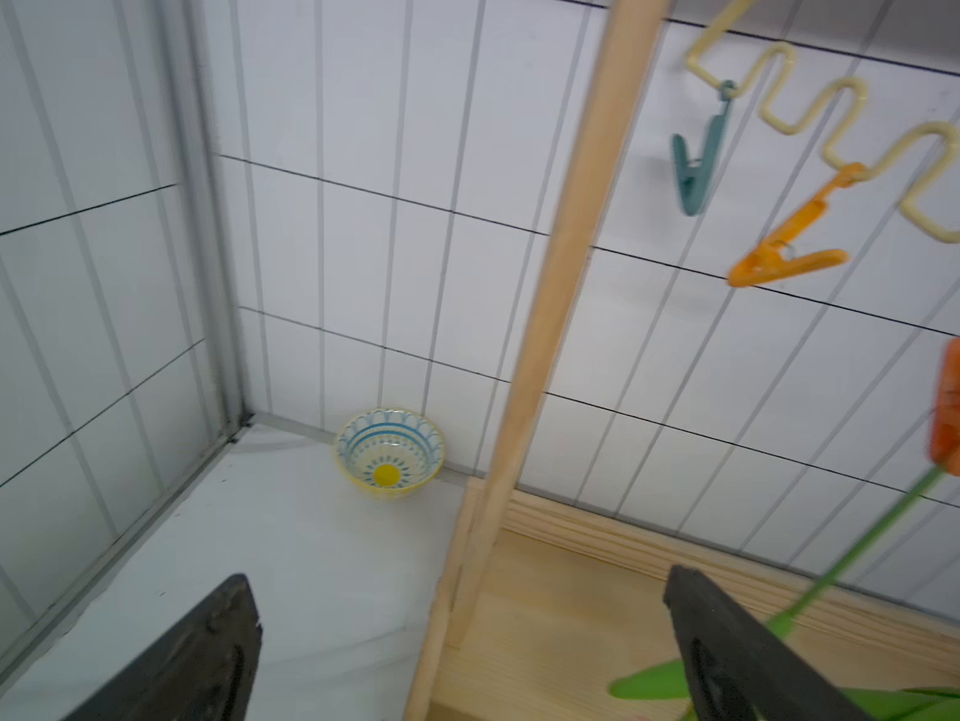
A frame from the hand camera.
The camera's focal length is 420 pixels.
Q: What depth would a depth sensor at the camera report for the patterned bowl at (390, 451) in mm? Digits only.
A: 502
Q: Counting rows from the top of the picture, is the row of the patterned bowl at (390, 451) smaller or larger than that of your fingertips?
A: Smaller.
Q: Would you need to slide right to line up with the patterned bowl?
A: Nope.
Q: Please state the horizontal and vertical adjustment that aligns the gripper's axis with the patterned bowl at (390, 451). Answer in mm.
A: left by 75; down by 239
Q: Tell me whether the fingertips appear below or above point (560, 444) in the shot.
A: Below.
